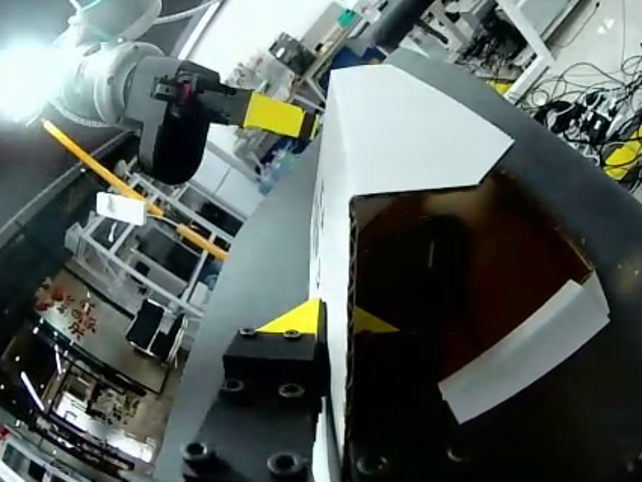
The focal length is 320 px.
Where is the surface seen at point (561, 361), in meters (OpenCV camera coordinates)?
(0.089, 0.051, 0.090)

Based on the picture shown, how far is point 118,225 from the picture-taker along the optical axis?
9.875ft

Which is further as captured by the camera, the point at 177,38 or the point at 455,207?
the point at 177,38

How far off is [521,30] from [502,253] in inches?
59.15

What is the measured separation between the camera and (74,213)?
10.471 ft

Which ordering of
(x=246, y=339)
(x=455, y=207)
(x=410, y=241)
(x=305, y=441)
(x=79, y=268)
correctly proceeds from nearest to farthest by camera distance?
(x=305, y=441)
(x=246, y=339)
(x=455, y=207)
(x=410, y=241)
(x=79, y=268)

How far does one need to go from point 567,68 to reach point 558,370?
1.583 m

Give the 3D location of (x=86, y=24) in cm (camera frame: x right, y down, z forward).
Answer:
(-28.2, -23.4, 23.1)

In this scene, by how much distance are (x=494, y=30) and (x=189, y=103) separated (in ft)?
6.297

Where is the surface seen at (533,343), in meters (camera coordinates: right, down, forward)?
(0.083, 0.045, 0.103)

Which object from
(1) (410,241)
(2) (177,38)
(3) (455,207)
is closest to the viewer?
(3) (455,207)

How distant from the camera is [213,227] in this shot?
383.4cm

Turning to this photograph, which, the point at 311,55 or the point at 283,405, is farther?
the point at 311,55

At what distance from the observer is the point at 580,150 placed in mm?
789

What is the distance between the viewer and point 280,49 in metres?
3.831

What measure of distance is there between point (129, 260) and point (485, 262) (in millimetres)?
3430

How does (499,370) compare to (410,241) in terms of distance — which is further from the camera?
(410,241)

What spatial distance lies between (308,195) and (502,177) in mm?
346

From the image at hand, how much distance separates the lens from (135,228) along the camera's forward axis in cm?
315.9

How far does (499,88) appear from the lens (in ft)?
4.458

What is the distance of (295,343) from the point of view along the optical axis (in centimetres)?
8.6

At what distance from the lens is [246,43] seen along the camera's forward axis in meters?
4.093

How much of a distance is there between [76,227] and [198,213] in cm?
164.9
